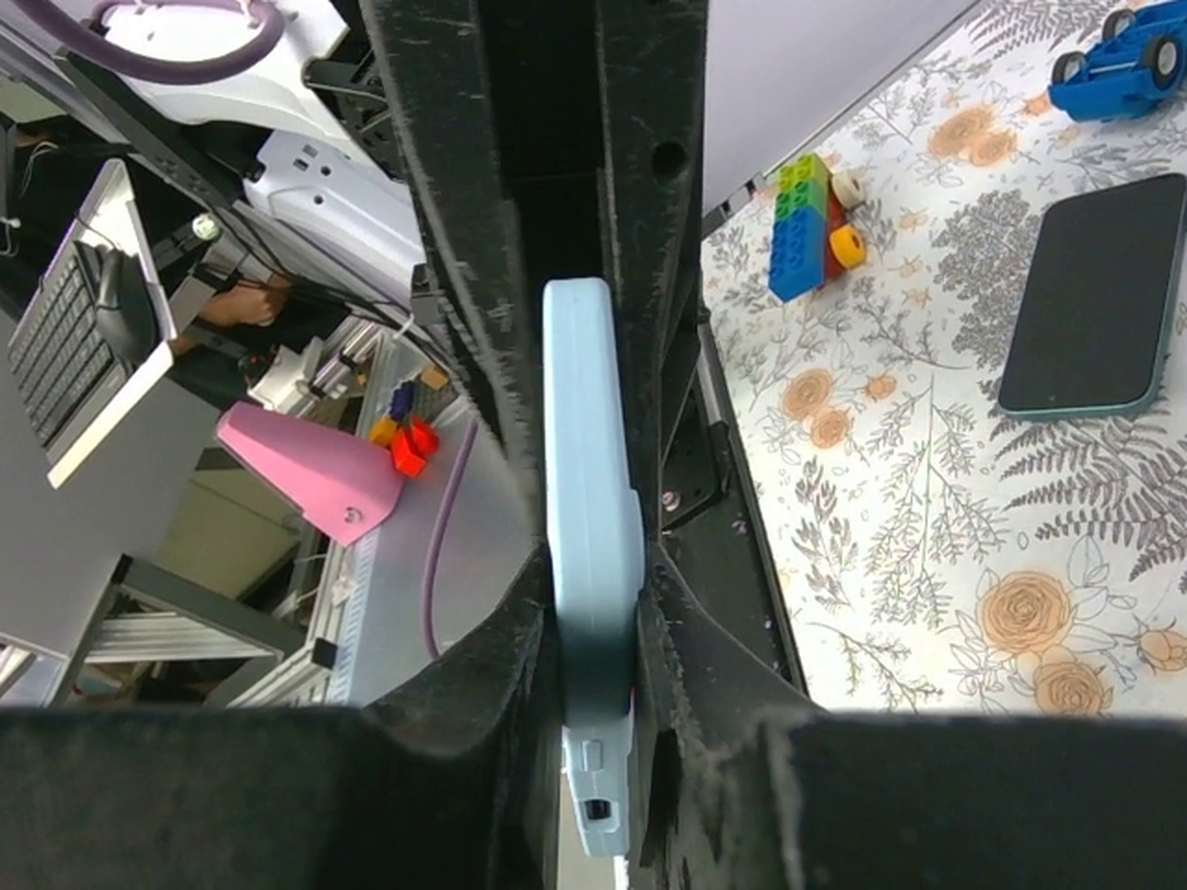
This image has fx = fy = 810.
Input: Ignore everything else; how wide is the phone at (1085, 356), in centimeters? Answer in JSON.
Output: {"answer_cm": 7.2}
